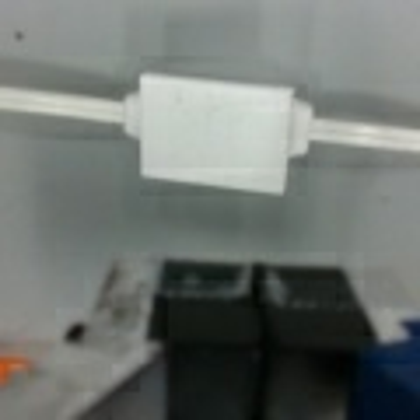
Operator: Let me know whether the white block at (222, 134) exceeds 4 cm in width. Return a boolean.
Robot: false
